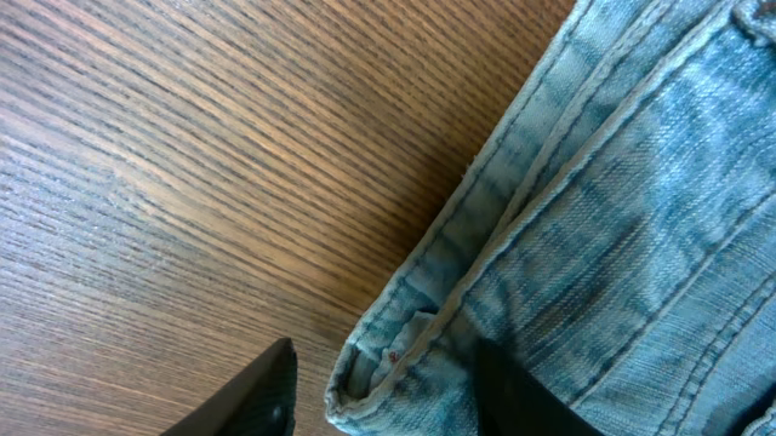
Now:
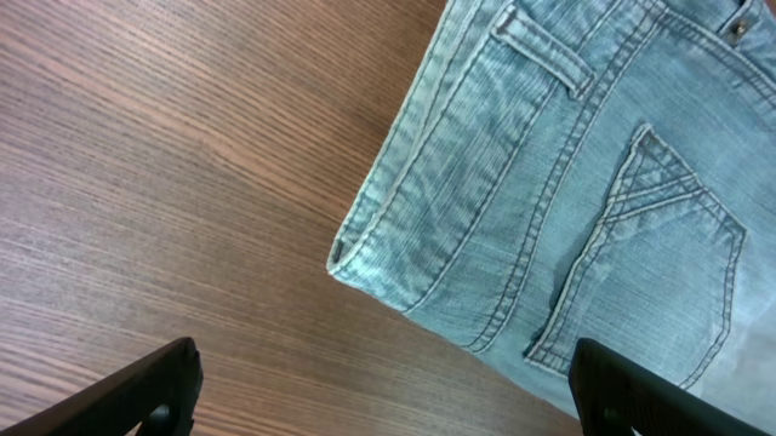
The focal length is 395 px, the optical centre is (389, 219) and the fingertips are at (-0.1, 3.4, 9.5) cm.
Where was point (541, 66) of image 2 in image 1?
out of view
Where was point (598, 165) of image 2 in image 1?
out of view
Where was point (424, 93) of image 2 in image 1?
[544, 116]
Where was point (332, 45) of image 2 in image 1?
out of view
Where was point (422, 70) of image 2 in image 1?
[546, 68]
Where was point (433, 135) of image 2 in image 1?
[545, 216]
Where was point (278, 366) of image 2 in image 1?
out of view
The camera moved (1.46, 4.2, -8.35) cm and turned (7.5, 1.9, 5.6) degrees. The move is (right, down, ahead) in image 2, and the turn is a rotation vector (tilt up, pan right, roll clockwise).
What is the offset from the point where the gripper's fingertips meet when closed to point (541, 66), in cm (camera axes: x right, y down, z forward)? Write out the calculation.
Same point in image 1: out of view, so can't triangulate
Depth ≈ 17.5 cm
Right of the camera = (x − centre x) × depth / focal length = (541 − 389) × 17.5 / 395 = 6.7 cm
Down from the camera = (y − centre y) × depth / focal length = (66 − 219) × 17.5 / 395 = -6.8 cm
Offset = (right, down, depth) − fingertips = (6.7, -6.8, 17.5) − (-0.1, 3.4, 9.5) = (6.8, -10.2, 8.0) cm
Between the fingers? no
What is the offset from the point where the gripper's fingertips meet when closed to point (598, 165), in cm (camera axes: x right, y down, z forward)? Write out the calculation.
Same point in image 1: out of view, so can't triangulate
Depth ≈ 19.9 cm
Right of the camera = (x − centre x) × depth / focal length = (598 − 389) × 19.9 / 395 = 10.5 cm
Down from the camera = (y − centre y) × depth / focal length = (165 − 219) × 19.9 / 395 = -2.7 cm
Offset = (right, down, depth) − fingertips = (10.5, -2.7, 19.9) − (-0.1, 3.4, 9.5) = (10.6, -6.1, 10.4) cm
Between the fingers? no
